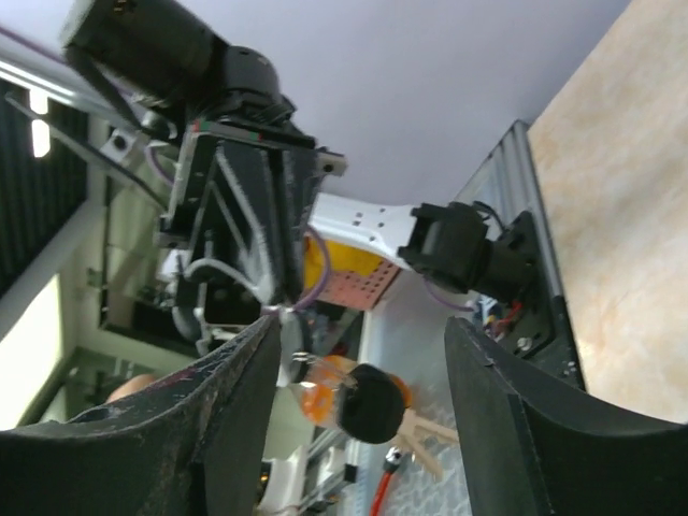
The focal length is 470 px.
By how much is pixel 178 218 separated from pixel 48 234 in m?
3.995

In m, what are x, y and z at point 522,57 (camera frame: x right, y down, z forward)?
(0.257, -0.288, 0.650)

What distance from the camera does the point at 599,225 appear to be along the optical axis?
0.447 m

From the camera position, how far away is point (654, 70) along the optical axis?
1.480ft

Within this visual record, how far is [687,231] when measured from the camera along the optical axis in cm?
34.5

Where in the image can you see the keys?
(372,404)

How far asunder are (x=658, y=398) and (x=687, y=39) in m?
0.344

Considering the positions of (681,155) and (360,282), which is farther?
(360,282)

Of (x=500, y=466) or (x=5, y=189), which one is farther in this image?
(x=5, y=189)

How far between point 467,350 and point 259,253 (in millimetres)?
104

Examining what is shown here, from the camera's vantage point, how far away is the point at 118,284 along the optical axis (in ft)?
13.502

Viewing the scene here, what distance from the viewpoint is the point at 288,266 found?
183mm

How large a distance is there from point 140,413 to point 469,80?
2.337 feet

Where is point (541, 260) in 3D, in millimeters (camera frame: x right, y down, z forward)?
(224, 3, 512)

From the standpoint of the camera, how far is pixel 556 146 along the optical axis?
582 millimetres

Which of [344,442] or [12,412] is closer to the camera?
[344,442]

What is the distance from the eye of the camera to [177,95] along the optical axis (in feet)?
0.913

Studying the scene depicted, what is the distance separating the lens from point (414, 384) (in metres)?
0.720
